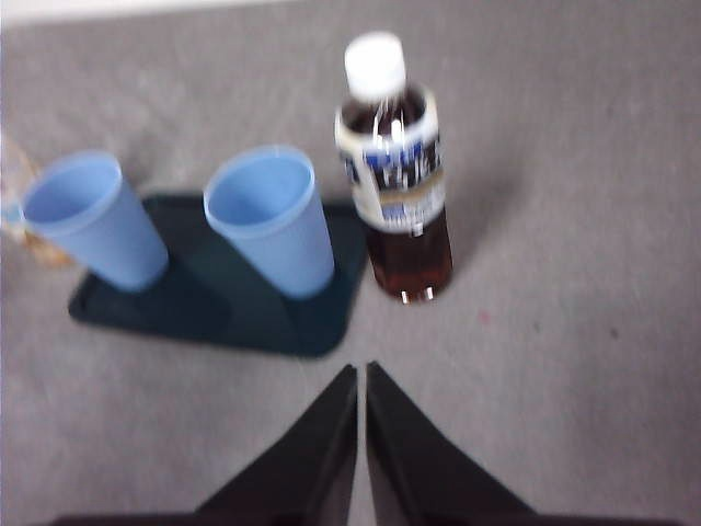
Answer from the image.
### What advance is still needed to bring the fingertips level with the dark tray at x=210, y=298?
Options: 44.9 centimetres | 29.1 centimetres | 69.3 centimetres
29.1 centimetres

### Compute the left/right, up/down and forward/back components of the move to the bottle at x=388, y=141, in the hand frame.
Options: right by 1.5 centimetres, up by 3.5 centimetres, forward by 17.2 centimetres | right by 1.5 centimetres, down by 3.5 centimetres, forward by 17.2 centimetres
right by 1.5 centimetres, up by 3.5 centimetres, forward by 17.2 centimetres

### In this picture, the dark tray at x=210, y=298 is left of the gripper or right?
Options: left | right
left

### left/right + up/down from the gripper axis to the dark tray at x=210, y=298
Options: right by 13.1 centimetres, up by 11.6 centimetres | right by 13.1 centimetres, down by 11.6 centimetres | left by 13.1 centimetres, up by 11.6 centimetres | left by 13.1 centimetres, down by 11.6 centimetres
left by 13.1 centimetres, down by 11.6 centimetres

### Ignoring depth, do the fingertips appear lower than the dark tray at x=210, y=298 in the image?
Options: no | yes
yes

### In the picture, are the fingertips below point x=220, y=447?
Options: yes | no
no

